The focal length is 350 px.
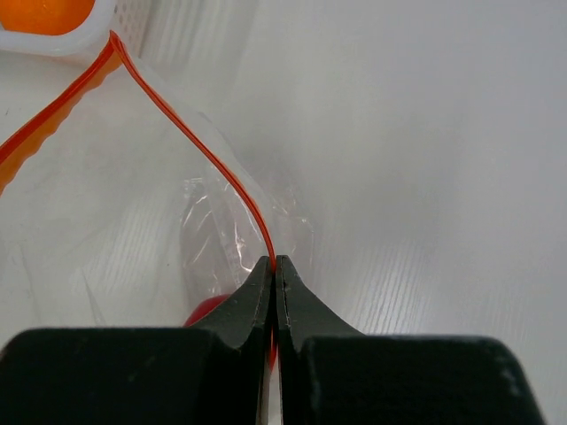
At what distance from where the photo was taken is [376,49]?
1.030 feet

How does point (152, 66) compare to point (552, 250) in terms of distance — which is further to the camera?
point (152, 66)

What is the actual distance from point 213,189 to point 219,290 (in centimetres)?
9.3

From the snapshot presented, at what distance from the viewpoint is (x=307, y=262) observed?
11.79 inches

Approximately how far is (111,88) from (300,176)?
0.20 meters

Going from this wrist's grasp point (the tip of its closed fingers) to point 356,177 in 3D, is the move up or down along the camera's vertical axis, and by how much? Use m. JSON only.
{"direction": "up", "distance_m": 0.053}

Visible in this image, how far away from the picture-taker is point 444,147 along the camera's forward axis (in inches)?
11.80

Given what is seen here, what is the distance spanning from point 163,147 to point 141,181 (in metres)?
0.04

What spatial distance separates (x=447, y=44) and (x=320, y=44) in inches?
4.51

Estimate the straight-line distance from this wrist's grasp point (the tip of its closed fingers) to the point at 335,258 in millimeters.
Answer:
157

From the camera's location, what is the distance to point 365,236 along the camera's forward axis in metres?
0.30

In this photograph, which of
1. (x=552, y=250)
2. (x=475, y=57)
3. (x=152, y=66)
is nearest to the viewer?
(x=552, y=250)

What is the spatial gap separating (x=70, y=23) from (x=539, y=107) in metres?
0.40

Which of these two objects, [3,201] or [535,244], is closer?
[535,244]

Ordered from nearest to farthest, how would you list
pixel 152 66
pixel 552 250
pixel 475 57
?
pixel 552 250 < pixel 475 57 < pixel 152 66

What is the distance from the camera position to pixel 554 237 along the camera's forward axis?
0.28 meters

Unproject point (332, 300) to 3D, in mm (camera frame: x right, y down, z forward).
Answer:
(42, 72, 294)

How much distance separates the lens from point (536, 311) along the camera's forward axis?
0.28 metres

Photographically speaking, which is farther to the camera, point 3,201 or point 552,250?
point 3,201

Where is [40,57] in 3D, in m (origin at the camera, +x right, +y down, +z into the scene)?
(-0.242, -0.157, 0.341)

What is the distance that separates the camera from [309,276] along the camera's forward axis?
0.30 m

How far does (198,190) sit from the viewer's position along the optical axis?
12.76 inches

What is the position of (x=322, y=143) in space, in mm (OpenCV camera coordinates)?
(34, -64, 309)

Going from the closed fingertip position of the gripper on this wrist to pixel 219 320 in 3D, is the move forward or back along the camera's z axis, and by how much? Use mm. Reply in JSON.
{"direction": "back", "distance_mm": 69}

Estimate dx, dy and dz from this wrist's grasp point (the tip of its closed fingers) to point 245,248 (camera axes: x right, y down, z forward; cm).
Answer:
(-3.0, 1.0, 16.5)

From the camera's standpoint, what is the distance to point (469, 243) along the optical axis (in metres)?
0.29

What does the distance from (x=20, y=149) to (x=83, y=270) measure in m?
0.14
